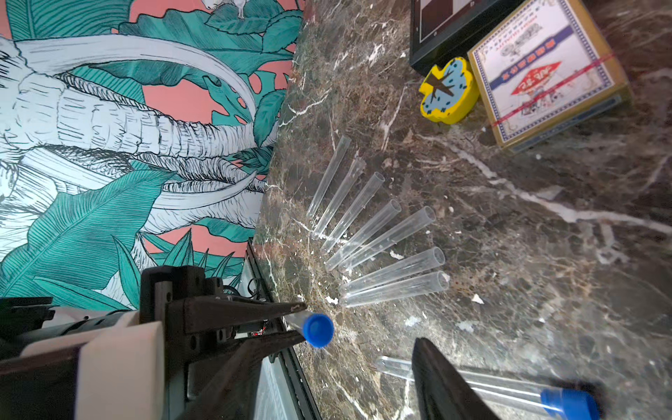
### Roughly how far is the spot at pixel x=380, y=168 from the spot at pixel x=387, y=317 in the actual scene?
161 millimetres

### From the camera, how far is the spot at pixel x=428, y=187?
230 millimetres

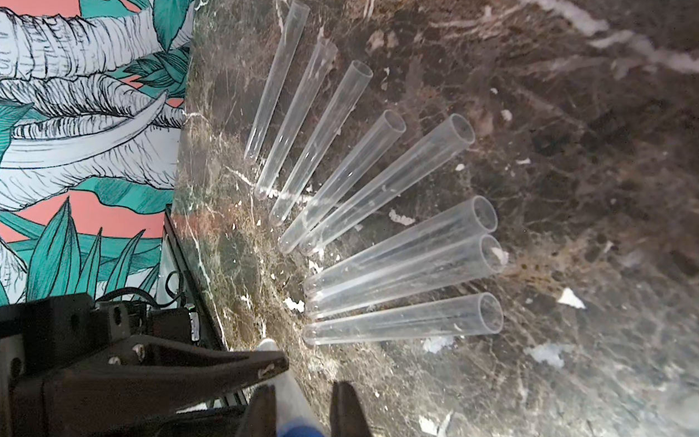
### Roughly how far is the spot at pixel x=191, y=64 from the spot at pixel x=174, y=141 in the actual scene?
165 millimetres

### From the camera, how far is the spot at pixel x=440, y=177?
194 millimetres

